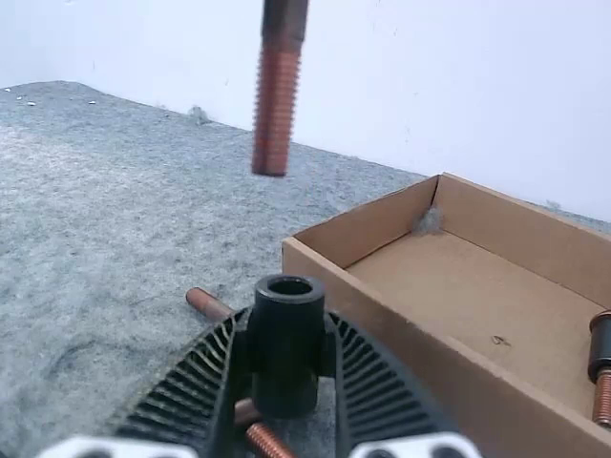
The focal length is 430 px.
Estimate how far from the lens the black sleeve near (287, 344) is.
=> That's 11.8cm.
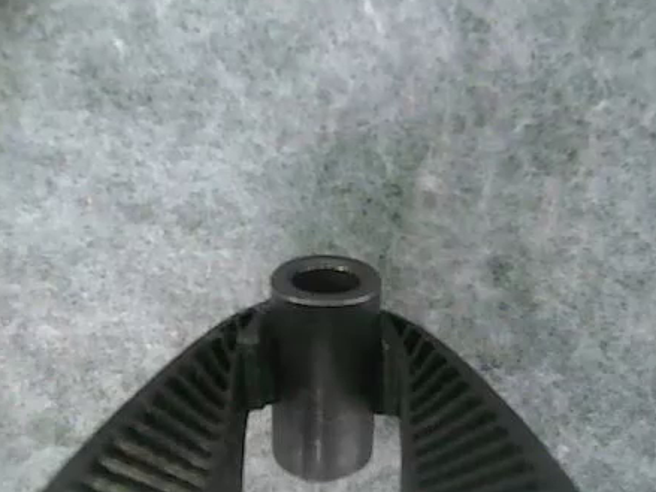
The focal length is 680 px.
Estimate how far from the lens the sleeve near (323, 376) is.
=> That's 11.6cm.
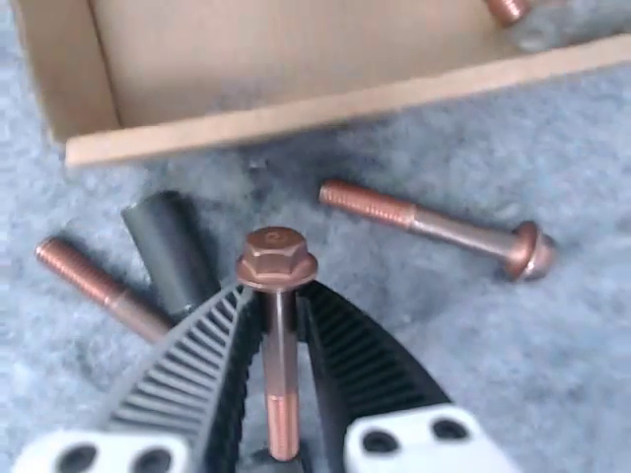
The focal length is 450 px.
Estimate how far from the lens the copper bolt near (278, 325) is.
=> That's 12.3cm.
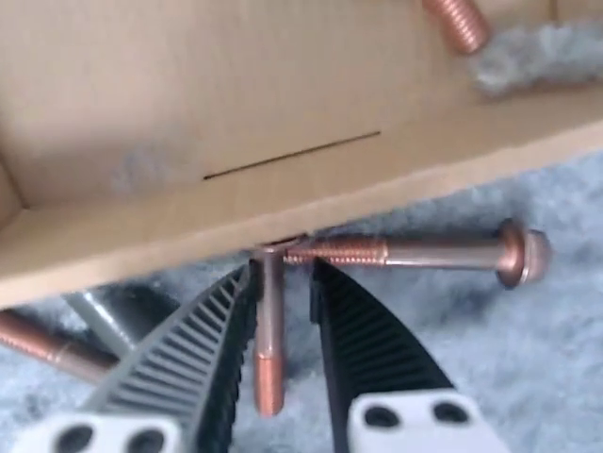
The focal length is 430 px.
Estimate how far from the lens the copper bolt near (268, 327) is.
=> That's 13.0cm.
